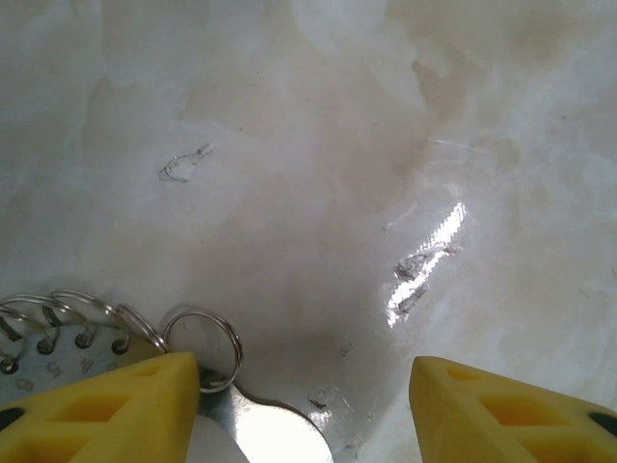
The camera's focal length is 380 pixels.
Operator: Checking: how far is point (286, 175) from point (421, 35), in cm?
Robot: That's roughly 5.9 cm.
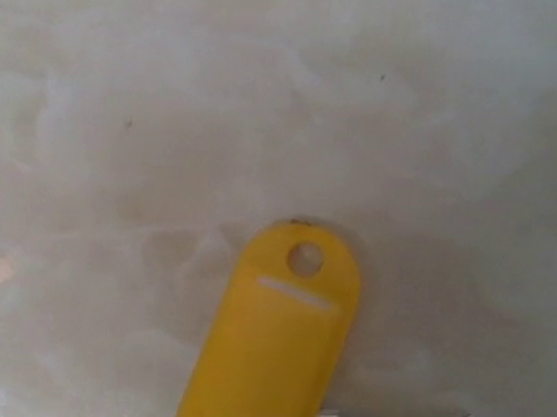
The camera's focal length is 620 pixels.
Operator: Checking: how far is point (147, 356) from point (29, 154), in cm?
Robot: That's roughly 4.4 cm.
